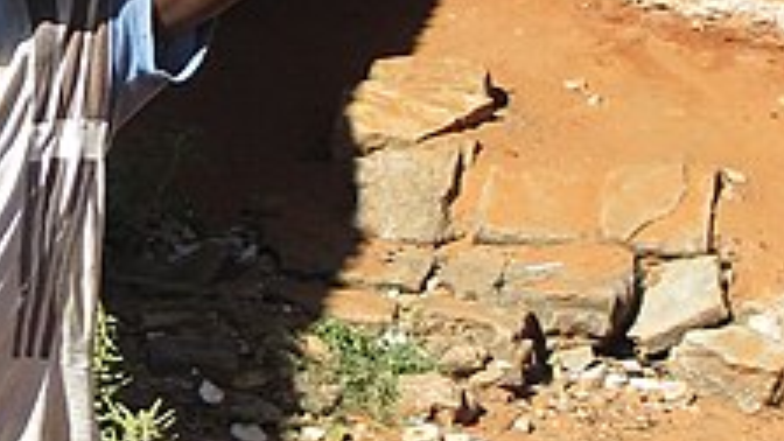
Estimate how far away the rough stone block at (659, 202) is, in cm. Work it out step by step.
Edge pixels: (599, 210), (716, 209)
Physical size ≈ 33.2 cm
Apparent size = √((716 - 599)² + (210 - 209)²) = 117 px
Focal length ≈ 2490 px
Depth = focal length × physical size / apparent size = 2490 × 33.2 / 117 = 706.6 cm
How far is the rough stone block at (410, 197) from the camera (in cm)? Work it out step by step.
Edge pixels: (351, 179), (462, 179)
Physical size ≈ 31.5 cm
Apparent size = 462 - 351 = 111 px
Depth = focal length × physical size / apparent size = 2490 × 31.5 / 111 = 706.6 cm
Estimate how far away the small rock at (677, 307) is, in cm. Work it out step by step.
Edge pixels: (665, 261), (664, 356)
Physical size ≈ 25.3 cm
Apparent size = √((665 - 664)² + (356 - 261)²) = 95 px
Depth = focal length × physical size / apparent size = 2490 × 25.3 / 95 = 663.1 cm
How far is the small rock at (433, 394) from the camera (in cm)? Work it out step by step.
Edge pixels: (395, 392), (471, 401)
Physical size ≈ 18.6 cm
Apparent size = √((471 - 395)² + (401 - 392)²) = 77 px
Depth = focal length × physical size / apparent size = 2490 × 18.6 / 77 = 601.5 cm
